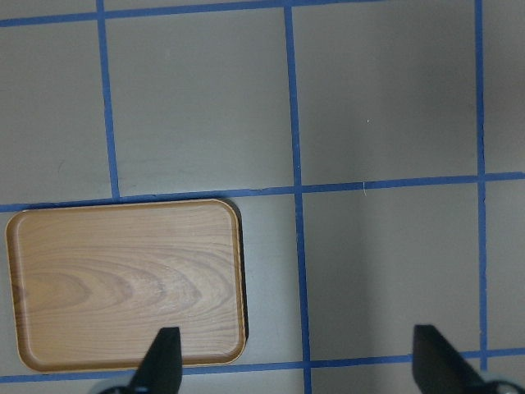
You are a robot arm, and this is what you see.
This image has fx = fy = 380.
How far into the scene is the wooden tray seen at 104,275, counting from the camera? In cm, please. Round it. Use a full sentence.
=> The distance from the camera to the wooden tray seen at 104,275 is 51 cm.
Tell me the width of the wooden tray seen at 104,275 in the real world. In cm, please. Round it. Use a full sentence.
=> The width across the wooden tray seen at 104,275 works out to 31 cm.
